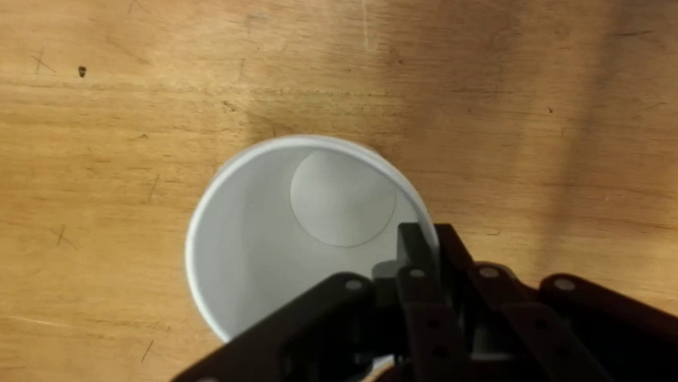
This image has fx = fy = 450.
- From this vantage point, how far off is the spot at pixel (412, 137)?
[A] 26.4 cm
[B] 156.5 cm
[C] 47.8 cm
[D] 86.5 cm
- [A] 26.4 cm
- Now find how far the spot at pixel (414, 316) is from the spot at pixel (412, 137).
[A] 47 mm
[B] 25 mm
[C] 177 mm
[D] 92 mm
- [C] 177 mm
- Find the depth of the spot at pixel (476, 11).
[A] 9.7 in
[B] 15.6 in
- [A] 9.7 in
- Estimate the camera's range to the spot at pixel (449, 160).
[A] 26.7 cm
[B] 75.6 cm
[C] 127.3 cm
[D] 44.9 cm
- [A] 26.7 cm
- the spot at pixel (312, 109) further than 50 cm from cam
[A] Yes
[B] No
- [B] No
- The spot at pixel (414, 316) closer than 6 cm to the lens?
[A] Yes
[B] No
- [B] No
